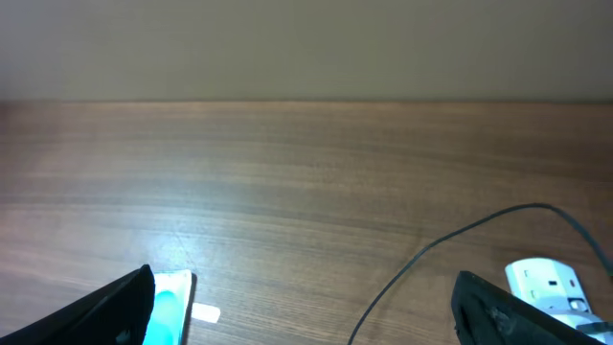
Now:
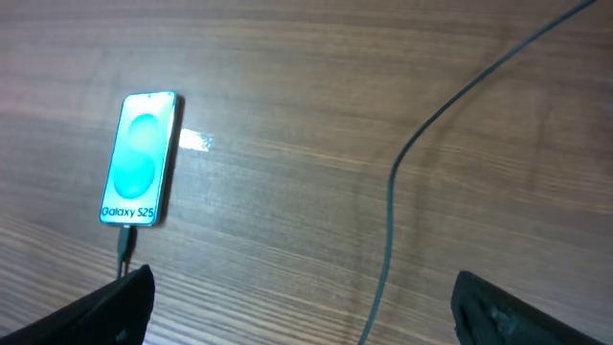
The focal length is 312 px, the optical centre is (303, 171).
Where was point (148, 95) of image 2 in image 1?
[169, 274]
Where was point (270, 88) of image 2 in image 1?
[261, 270]
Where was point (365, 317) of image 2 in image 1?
out of view
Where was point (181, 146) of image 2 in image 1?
[193, 317]
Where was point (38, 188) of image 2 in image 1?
out of view
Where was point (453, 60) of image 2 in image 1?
[388, 252]
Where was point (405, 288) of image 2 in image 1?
out of view
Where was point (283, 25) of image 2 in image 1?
[270, 219]
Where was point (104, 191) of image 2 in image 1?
out of view
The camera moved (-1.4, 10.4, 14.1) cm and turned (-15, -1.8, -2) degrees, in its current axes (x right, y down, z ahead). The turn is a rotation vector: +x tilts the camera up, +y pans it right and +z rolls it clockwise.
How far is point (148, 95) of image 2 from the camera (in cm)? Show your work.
Match in image 1: (169, 274)
Lens distortion: small
Without the rotation = (169, 274) rotated by (15, 1.8, 2) degrees = (185, 184)
Parallax in y = 184 - 95 = 89 px
Pixels from centre = 184 - 171 = 13 px
Depth = (focal length · move down - pixels from centre · move ahead) / parallax = (312 · 10.4 - 13 · 14.1) / 89 = (3244.8 - 183.3) / 89 = 3061.5 / 89 = 34.4 cm
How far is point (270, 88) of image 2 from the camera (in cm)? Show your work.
Match in image 1: (261, 270)
Lens distortion: small
Without the rotation = (261, 270) rotated by (15, 1.8, 2) degrees = (271, 184)
Parallax in y = 184 - 88 = 96 px
Pixels from centre = 184 - 171 = 13 px
Depth = (focal length · move down - pixels from centre · move ahead) / parallax = (312 · 10.4 - 13 · 14.1) / 96 = (3244.8 - 183.3) / 96 = 3061.5 / 96 = 31.9 cm
